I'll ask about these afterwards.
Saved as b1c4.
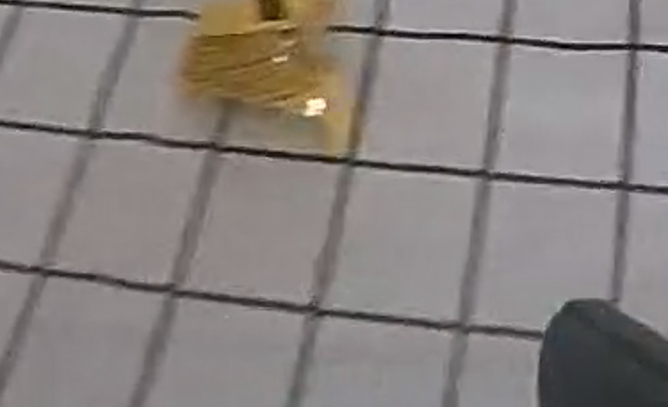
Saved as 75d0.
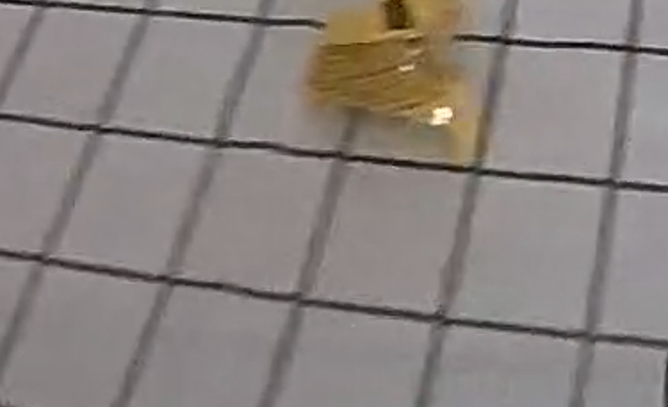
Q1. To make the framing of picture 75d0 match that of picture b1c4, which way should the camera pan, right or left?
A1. Right

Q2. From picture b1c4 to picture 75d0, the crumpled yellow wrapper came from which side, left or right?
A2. Left

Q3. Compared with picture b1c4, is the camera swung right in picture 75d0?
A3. No

